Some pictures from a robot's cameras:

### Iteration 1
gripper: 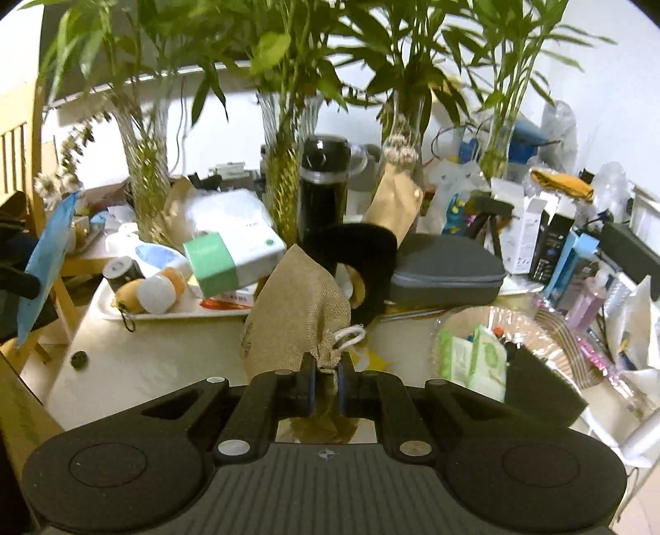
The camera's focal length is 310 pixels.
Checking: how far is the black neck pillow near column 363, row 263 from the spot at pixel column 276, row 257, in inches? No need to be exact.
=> It comes to 5 inches.
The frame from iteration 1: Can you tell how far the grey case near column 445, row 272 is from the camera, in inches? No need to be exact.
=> I'd estimate 17 inches.
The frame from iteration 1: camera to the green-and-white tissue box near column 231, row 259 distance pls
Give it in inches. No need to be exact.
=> The green-and-white tissue box near column 231, row 259 sits about 16 inches away.

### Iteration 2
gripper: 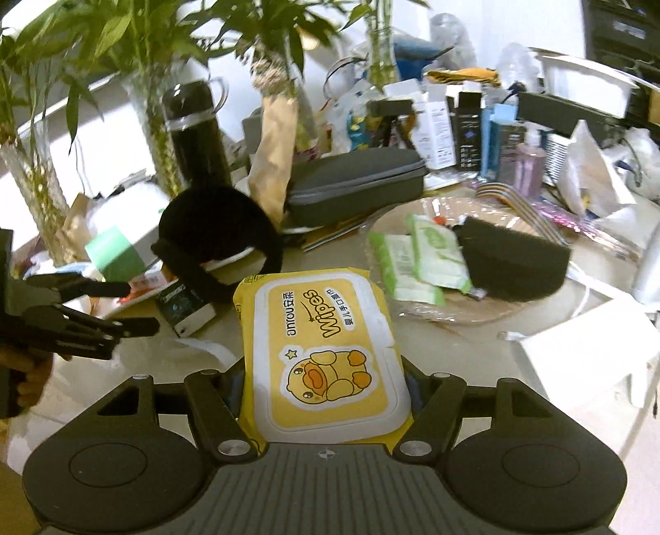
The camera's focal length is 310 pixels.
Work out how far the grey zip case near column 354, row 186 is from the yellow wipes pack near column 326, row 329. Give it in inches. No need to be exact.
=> 12 inches or so.
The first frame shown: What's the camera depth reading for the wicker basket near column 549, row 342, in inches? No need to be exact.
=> The depth is 15 inches.
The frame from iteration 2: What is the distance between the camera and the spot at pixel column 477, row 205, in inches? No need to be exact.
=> 15 inches from the camera.
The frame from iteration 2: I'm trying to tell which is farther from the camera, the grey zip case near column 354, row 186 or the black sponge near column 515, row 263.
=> That's the grey zip case.
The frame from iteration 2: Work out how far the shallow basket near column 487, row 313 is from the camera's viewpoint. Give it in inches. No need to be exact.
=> About 11 inches.
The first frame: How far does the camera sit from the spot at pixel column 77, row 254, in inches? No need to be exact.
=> Roughly 27 inches.
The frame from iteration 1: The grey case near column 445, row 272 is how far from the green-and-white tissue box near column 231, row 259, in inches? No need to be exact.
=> 12 inches or so.
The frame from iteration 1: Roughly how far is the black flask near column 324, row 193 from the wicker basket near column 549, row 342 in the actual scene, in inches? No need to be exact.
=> approx 16 inches
